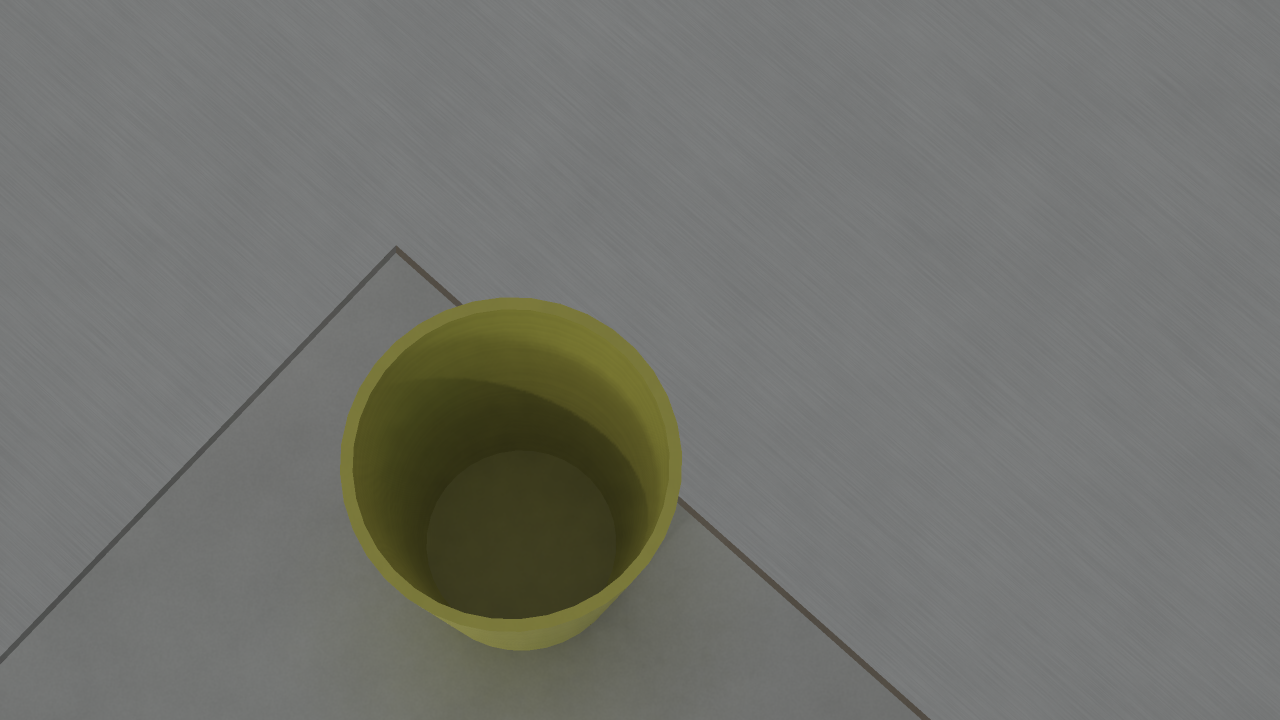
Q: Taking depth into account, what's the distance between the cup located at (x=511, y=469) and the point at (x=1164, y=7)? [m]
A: 1.03 meters
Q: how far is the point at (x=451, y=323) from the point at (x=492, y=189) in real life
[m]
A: 1.02 meters
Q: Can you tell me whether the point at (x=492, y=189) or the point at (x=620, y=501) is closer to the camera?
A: the point at (x=620, y=501)
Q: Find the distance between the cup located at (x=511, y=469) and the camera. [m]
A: 0.88 meters
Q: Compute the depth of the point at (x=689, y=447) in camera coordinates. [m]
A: 1.77 meters
